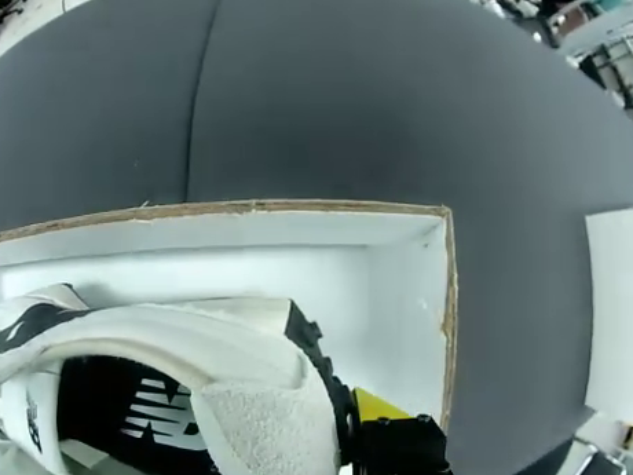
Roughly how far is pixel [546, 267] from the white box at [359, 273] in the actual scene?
23.0 centimetres
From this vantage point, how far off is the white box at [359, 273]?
21.0 centimetres
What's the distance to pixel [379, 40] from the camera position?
24.6 centimetres
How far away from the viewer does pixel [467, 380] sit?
22.1 centimetres
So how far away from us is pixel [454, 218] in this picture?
23.5 centimetres
